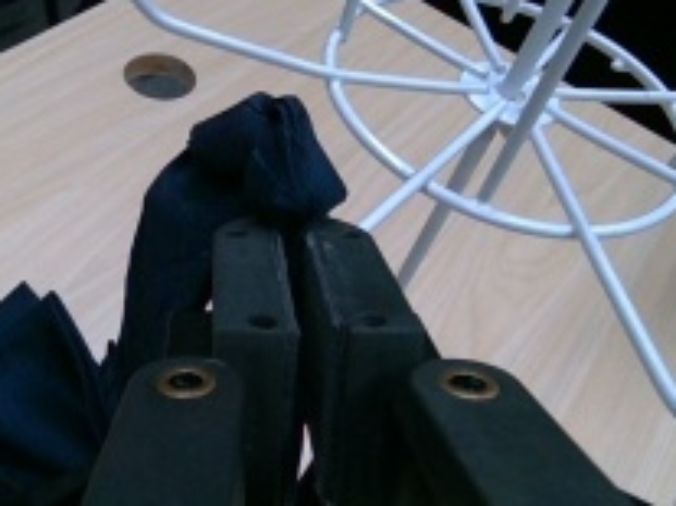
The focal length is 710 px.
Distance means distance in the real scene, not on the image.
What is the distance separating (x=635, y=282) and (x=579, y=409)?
0.388 feet

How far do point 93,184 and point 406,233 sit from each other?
19.2 cm

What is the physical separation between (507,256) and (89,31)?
12.80 inches

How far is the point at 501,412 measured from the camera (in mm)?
72

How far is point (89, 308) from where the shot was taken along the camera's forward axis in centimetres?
35.2

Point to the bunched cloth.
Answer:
(249, 164)

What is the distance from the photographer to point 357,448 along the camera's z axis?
0.09 m

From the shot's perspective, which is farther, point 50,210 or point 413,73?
point 413,73

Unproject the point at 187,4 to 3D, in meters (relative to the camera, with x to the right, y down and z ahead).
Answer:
(-0.116, -0.191, 0.541)

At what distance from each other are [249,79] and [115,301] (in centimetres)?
21.3

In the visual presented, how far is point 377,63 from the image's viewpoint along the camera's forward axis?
0.56 metres

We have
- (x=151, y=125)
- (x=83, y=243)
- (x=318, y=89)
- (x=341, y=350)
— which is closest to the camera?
(x=341, y=350)

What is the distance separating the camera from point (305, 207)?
0.366 ft

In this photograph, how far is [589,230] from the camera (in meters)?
0.17

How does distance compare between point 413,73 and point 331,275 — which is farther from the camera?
point 413,73

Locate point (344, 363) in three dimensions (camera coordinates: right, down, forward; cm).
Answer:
(0.1, 1.3, 8.2)

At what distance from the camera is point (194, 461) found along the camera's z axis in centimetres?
6.2

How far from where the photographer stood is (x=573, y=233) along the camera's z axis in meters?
0.17
